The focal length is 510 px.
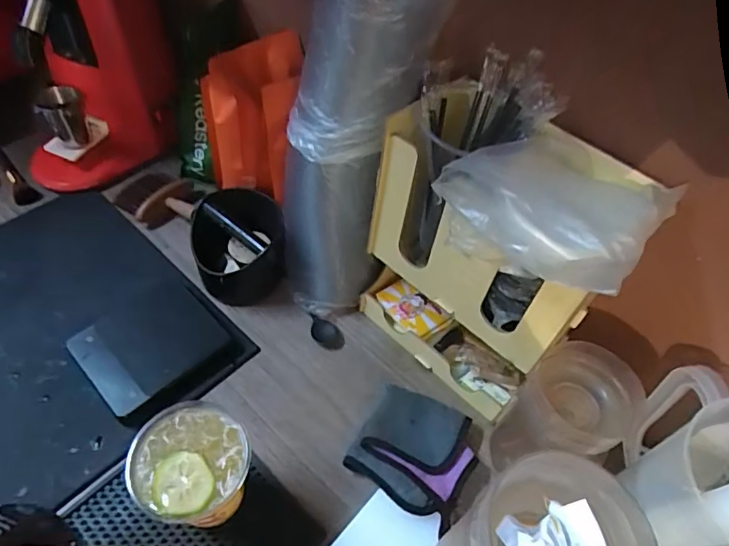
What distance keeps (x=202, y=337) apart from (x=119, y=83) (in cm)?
41.5

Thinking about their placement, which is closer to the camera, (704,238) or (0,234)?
(704,238)

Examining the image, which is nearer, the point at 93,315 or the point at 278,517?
the point at 278,517

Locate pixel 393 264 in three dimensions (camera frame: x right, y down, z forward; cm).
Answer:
(3.2, -1.0, 56.3)

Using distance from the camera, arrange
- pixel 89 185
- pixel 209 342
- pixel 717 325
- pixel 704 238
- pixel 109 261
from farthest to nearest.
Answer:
1. pixel 89 185
2. pixel 109 261
3. pixel 209 342
4. pixel 717 325
5. pixel 704 238

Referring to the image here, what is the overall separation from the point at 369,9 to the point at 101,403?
47.9 cm

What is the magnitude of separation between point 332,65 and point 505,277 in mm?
248

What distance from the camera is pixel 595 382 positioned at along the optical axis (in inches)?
17.80

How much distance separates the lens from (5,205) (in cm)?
73.7

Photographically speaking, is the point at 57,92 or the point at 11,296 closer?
the point at 11,296

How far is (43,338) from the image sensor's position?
1.975 feet

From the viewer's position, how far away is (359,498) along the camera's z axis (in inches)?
20.41

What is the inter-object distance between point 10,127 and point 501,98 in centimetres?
76.4

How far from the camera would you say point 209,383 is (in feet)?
1.919

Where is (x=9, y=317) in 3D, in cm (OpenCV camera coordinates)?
(-43.3, 5.5, 62.1)

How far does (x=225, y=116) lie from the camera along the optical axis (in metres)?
0.628

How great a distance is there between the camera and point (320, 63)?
0.473m

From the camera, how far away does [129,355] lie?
58.1 cm

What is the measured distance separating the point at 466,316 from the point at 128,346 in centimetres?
38.7

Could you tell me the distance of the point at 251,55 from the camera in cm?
60.7

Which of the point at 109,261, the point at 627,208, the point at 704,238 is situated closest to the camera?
the point at 627,208

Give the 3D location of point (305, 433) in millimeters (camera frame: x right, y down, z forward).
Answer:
(-66, 181, 570)

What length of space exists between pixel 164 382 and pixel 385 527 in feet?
0.921
